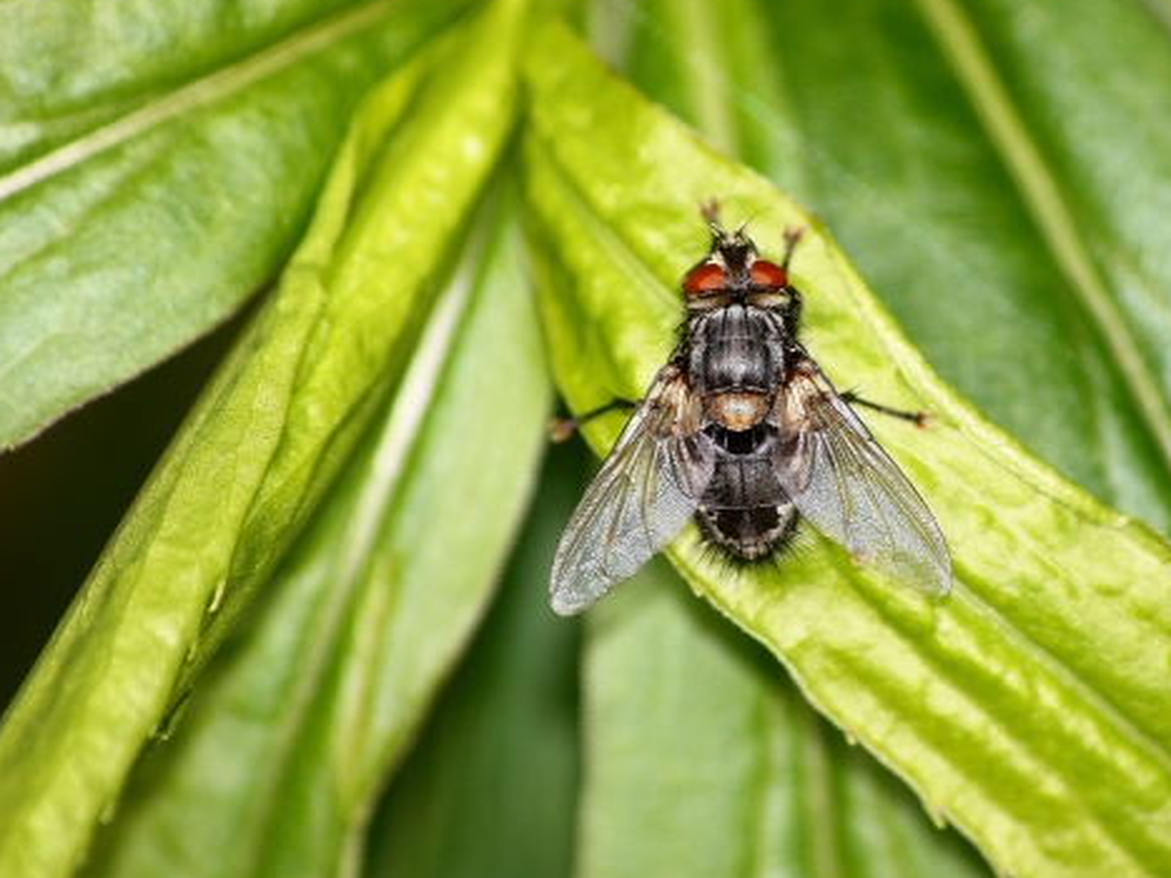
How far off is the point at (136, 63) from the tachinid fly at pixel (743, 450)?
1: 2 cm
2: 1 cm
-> 1: 2 cm
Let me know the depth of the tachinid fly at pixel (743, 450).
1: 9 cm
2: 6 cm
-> 2: 6 cm
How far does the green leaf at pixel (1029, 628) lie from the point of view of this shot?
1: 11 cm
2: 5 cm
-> 2: 5 cm
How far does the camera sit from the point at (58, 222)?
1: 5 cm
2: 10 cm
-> 1: 5 cm
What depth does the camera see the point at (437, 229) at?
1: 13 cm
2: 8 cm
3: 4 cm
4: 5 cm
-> 4: 5 cm
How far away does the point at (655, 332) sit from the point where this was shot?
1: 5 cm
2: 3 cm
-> 1: 5 cm
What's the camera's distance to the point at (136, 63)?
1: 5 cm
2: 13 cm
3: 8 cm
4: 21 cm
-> 1: 5 cm
